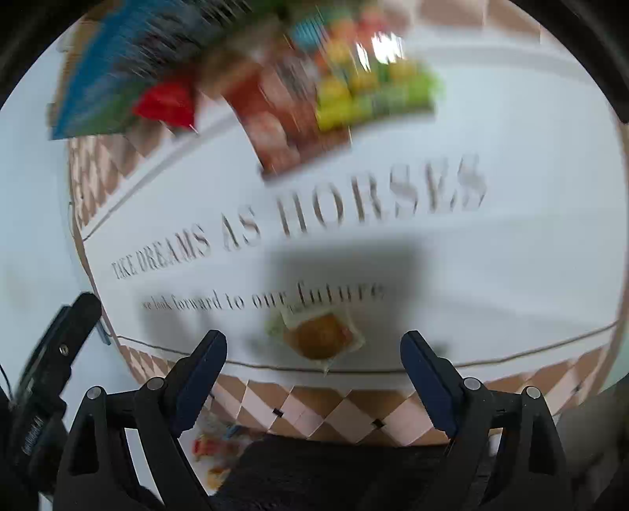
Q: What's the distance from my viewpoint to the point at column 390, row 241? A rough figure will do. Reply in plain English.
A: The estimated depth of the point at column 390, row 241 from the camera is 6 in.
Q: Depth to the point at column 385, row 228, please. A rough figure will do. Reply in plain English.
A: Along the camera's viewing axis, the point at column 385, row 228 is 6 in out.
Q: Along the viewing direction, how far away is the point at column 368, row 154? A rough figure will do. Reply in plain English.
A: Measured from the camera, the point at column 368, row 154 is 6 in away.
